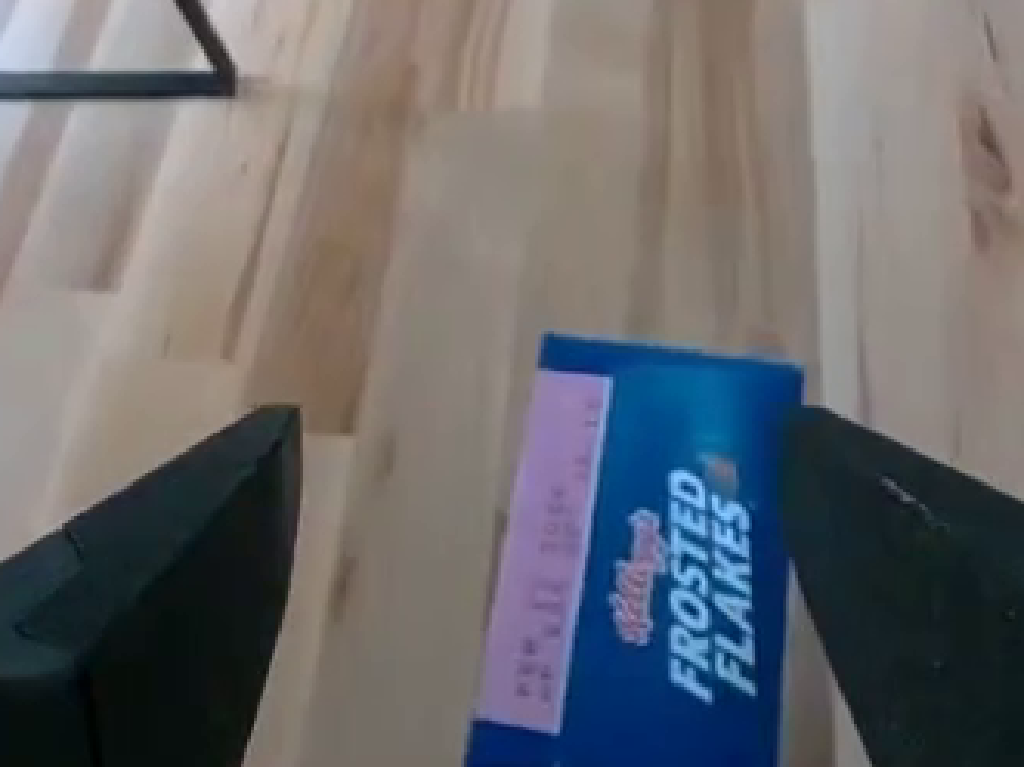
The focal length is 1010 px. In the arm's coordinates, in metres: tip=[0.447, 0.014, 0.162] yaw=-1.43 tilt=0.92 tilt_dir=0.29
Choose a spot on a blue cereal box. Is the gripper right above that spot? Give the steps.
Blue cereal box: pixel (623, 734)
Where the gripper would land: (589, 572)
Error right in the picture ≈ 0.003 m
Error up in the picture ≈ -0.022 m
Picture right, in the arm's axes = (cos(yaw), sin(yaw)) = (cos(-1.43), sin(-1.43)) = (0.140, -0.990)
Picture up, in the arm's axes = (-sin(yaw), cos(yaw)) = (0.990, 0.140)
Move = error right × picture right + error up × picture up = 0.003 × (0.140, -0.990) + (-0.022) × (0.990, 0.140) = (-0.021, -0.006) m
Target = tip + move = (0.447, 0.014) + (-0.021, -0.006) = (0.426, 0.008) m
Distance to move = √((-0.021)² + (-0.006)²) = 0.022 m
Lined up (within 0.02 m)? 0.022 ≥ 0.02, so no
